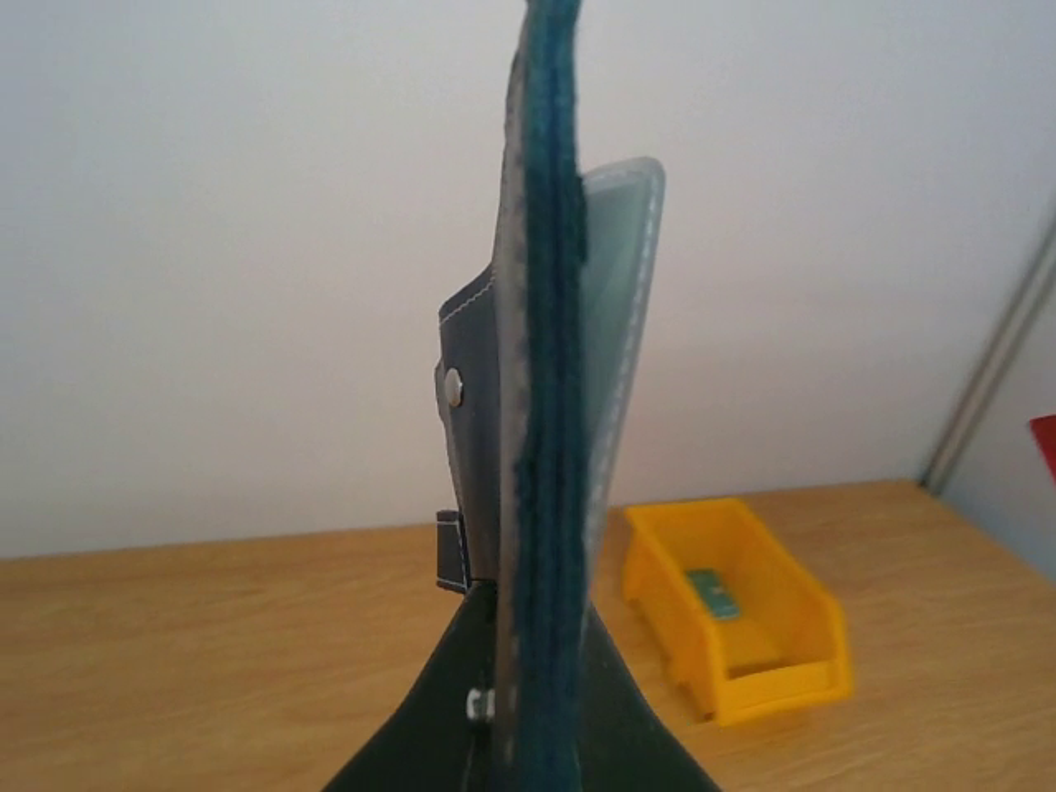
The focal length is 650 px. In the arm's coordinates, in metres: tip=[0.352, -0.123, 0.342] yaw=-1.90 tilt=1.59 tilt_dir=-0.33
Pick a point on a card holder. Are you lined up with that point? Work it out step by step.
Card holder: at (545, 413)
Going straight down, the gripper lands at: (527, 619)
Error right in the picture ≈ -0.004 m
Error up in the picture ≈ -0.011 m (measured parallel to the ground, though from here the point appears above the landing spot)
Picture right, in the arm's axes = (cos(yaw), sin(yaw)) = (cos(-1.90), sin(-1.90)) = (-0.323, -0.946)
Picture up, in the arm's axes = (-sin(yaw), cos(yaw)) = (0.946, -0.323)
Move = error right × picture right + error up × picture up = -0.004 × (-0.323, -0.946) + (-0.011) × (0.946, -0.323) = (-0.009, 0.007) m
Goal = tip + move = (0.352, -0.123) + (-0.009, 0.007) = (0.343, -0.116) m
Length of the move = √((-0.009)² + 0.007²) = 0.011 m
Lined up (within 0.02 m)? 0.011 < 0.02, so yes
